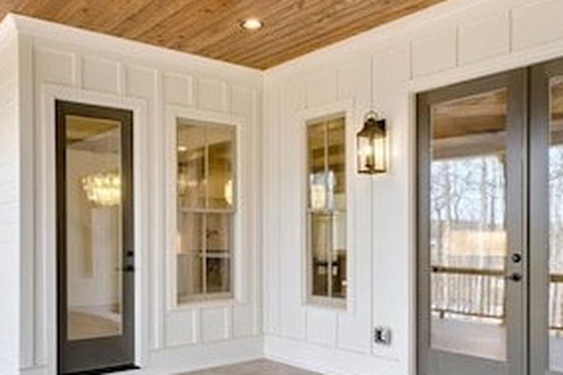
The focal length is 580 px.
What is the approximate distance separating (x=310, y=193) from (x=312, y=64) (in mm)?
1203

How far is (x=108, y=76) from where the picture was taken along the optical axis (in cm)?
499

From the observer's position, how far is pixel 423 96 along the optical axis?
4.72 metres

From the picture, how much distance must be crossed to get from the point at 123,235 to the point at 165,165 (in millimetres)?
758

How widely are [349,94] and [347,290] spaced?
5.63 feet

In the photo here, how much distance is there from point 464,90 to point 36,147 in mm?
3295

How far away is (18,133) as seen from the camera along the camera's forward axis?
441 cm

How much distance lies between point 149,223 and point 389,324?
89.1 inches

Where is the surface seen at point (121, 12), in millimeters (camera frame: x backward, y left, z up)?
(-4423, 1219, 1298)

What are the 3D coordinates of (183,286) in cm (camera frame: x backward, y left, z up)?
(-539, 95, -96)

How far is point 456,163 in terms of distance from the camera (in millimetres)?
4486

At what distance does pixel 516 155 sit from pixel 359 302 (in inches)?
67.9

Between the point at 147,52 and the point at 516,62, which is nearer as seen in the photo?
the point at 516,62

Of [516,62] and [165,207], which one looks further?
[165,207]

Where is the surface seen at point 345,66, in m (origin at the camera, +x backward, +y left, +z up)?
(-5.28, -0.54, 1.03)

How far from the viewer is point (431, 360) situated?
4440 mm

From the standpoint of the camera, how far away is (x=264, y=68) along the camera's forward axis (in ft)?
19.8

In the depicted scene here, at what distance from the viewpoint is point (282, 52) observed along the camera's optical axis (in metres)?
5.55

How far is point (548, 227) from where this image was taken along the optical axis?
154 inches

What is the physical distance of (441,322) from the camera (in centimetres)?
444

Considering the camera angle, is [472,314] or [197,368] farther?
[197,368]
